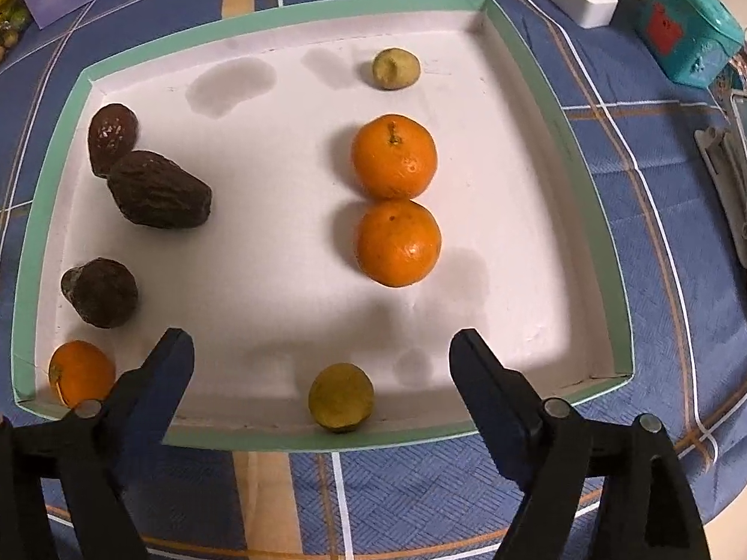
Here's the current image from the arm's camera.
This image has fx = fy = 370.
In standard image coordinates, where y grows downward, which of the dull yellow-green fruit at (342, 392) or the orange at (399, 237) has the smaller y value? the orange
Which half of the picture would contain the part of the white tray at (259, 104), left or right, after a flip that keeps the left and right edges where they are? left
